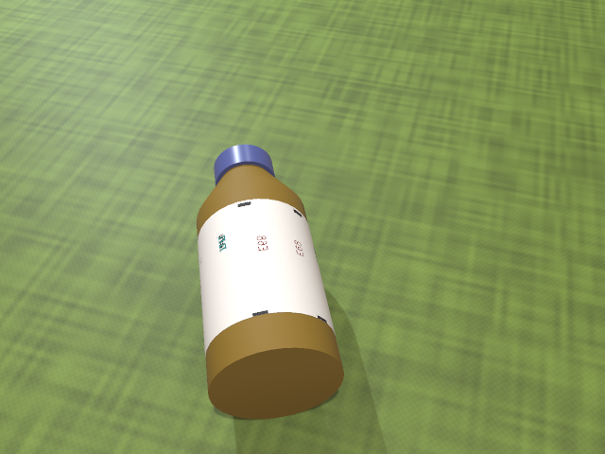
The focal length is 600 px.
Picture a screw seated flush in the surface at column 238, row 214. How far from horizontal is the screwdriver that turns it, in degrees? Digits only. 76
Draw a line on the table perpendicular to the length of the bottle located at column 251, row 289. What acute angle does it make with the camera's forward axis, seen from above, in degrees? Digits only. 80
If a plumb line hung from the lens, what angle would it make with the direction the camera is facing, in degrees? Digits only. 43
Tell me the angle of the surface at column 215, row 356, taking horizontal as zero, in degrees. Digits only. 57
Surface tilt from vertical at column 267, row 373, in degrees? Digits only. 0
